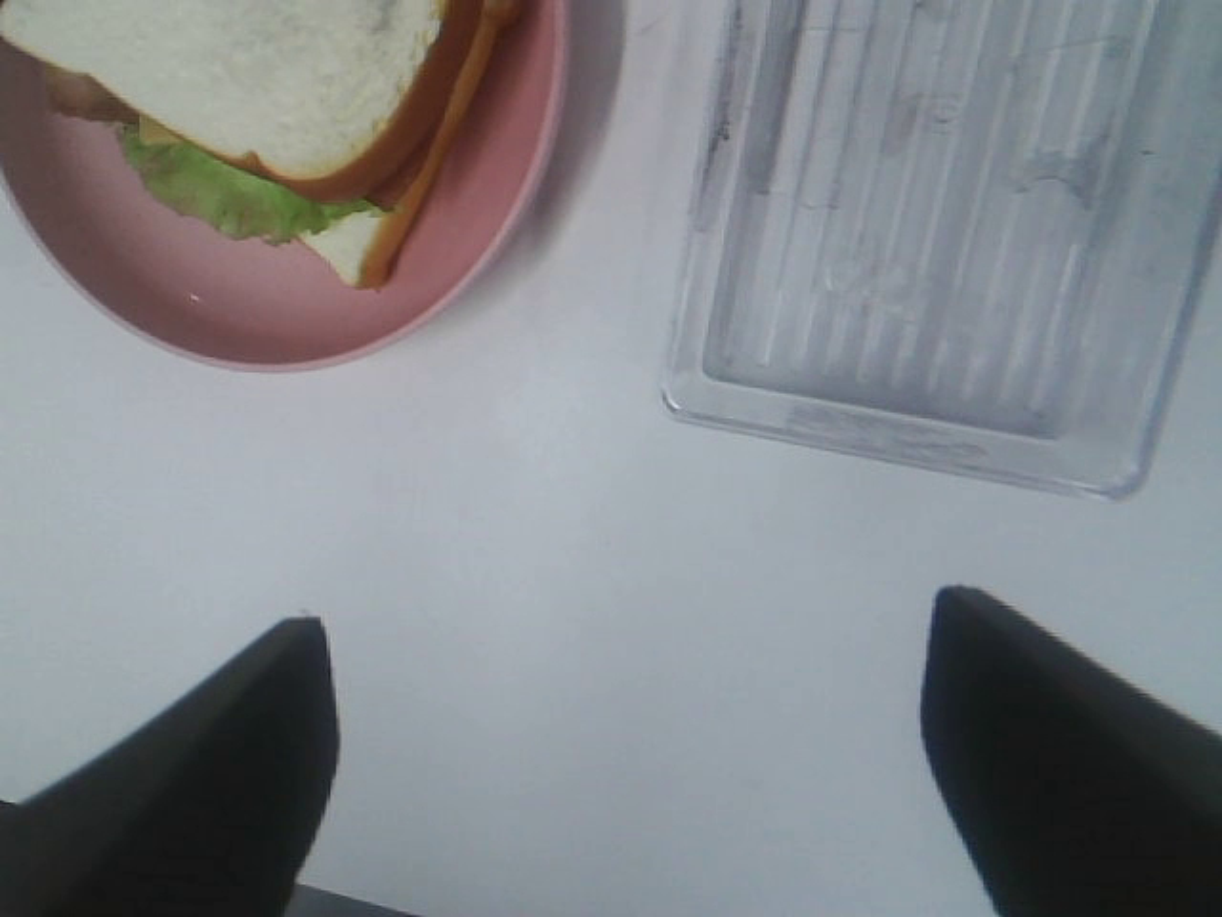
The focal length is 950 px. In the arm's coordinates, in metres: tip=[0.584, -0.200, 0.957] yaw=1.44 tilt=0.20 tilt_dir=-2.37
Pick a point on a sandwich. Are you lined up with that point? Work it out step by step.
Sandwich: at (281, 123)
Where the gripper would land: (695, 372)
Offset right in the image ~ -0.117 m
Offset up in the image ~ 0.076 m
Image right, in the arm's axes = (cos(yaw), sin(yaw)) = (cos(1.44), sin(1.44)) = (0.130, 0.991)
Image up, in the arm's axes = (-sin(yaw), cos(yaw)) = (-0.991, 0.130)
Move = offset right * image right + offset up * image up = -0.117 * (0.130, 0.991) + 0.076 * (-0.991, 0.130) = (-0.091, -0.106) m
Goal = tip + move = (0.584, -0.200) + (-0.091, -0.106) = (0.493, -0.306) m
Distance to move = sqrt((-0.091)**2 + (-0.106)**2) = 0.140 m
Lined up (within 0.02 m)? 0.140 >= 0.02, so no
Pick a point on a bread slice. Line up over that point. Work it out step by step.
Bread slice: at (312, 94)
Where the gripper would land: (695, 372)
Offset right in the image ~ -0.108 m
Offset up in the image ~ 0.084 m
Image right, in the arm's axes = (cos(yaw), sin(yaw)) = (cos(1.44), sin(1.44)) = (0.130, 0.991)
Image up, in the arm's axes = (-sin(yaw), cos(yaw)) = (-0.991, 0.130)
Move = offset right * image right + offset up * image up = -0.108 * (0.130, 0.991) + 0.084 * (-0.991, 0.130) = (-0.097, -0.096) m
Goal = tip + move = (0.584, -0.200) + (-0.097, -0.096) = (0.487, -0.296) m
Distance to move = sqrt((-0.097)**2 + (-0.096)**2) = 0.136 m
Lined up already (within 0.02 m)? 0.136 >= 0.02, so no
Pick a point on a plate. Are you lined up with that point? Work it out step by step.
Plate: at (231, 304)
Where the gripper would land: (695, 372)
Offset right in the image ~ -0.163 m
Offset up in the image ~ 0.019 m
Image right, in the arm's axes = (cos(yaw), sin(yaw)) = (cos(1.44), sin(1.44)) = (0.130, 0.991)
Image up, in the arm's axes = (-sin(yaw), cos(yaw)) = (-0.991, 0.130)
Move = offset right * image right + offset up * image up = -0.163 * (0.130, 0.991) + 0.019 * (-0.991, 0.130) = (-0.040, -0.159) m
Goal = tip + move = (0.584, -0.200) + (-0.040, -0.159) = (0.544, -0.359) m
Distance to move = sqrt((-0.040)**2 + (-0.159)**2) = 0.164 m
Lined up (within 0.02 m)? 0.164 >= 0.02, so no
